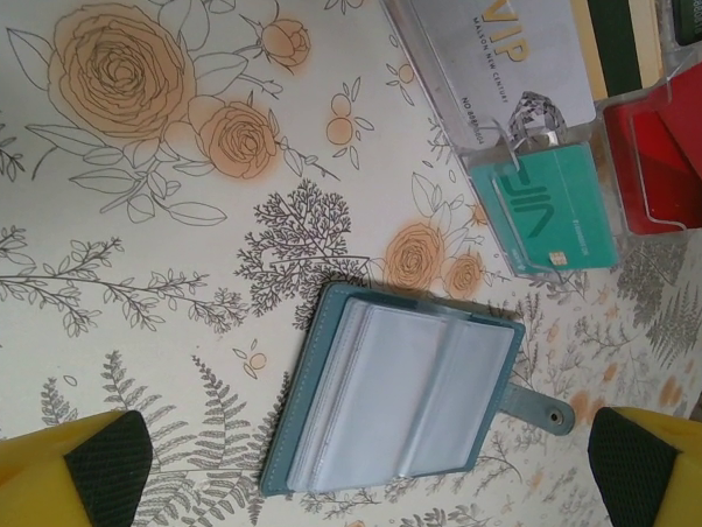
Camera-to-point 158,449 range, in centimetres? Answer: 17.8
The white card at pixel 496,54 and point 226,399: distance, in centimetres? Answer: 17.9
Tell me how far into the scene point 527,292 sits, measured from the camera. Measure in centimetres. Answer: 29.7
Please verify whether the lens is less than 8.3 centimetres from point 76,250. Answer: no
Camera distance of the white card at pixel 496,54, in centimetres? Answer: 18.1
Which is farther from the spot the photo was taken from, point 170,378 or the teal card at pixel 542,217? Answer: teal card at pixel 542,217
